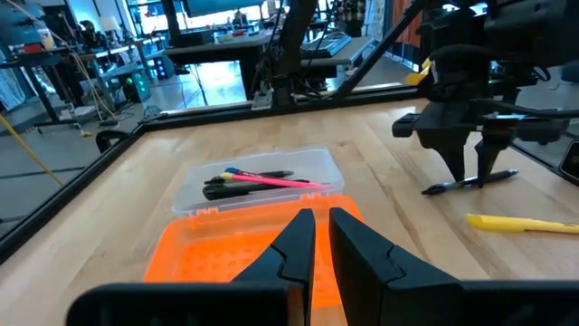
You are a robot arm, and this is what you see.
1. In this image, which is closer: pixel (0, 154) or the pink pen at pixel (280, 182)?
the pink pen at pixel (280, 182)
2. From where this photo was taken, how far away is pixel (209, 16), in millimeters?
about 1198 mm
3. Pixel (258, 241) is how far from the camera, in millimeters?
about 334 mm
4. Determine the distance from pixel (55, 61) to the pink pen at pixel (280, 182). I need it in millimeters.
about 4113 mm
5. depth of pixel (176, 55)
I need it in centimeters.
about 120.0 cm
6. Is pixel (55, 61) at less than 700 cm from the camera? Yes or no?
yes
